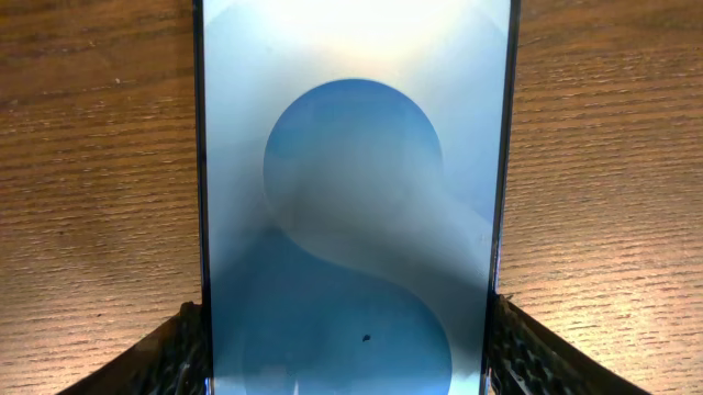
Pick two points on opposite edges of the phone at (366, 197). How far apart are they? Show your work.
Real size ≈ 7.4 cm
Endpoints: (200, 197), (502, 197)
Size in the image = 502 − 200 = 302 px
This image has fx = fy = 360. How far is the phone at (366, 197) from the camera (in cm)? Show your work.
Distance = focal length × real size / size in the image = 360 × 7.4 / 302 = 8.8 cm
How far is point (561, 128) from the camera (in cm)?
9.8
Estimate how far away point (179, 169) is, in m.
0.095
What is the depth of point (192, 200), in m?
0.096
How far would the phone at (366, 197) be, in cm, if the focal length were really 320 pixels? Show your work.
Distance = focal length × real size / size in the image = 320 × 7.4 / 302 = 7.8 cm
